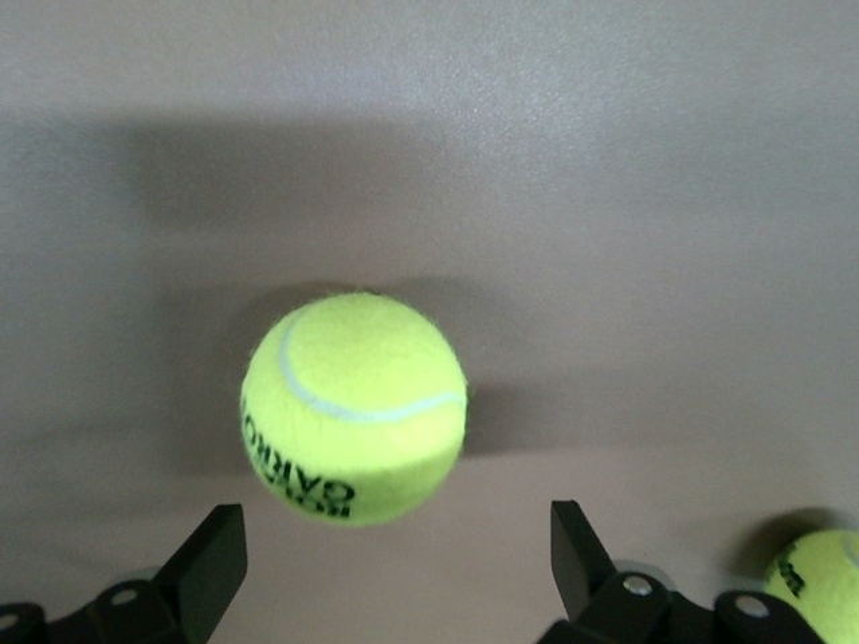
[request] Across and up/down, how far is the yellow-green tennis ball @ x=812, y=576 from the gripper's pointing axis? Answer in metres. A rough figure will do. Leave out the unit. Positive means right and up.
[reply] (0.16, -0.05)
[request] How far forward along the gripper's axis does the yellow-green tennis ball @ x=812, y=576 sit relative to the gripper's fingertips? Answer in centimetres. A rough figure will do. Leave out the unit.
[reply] 4
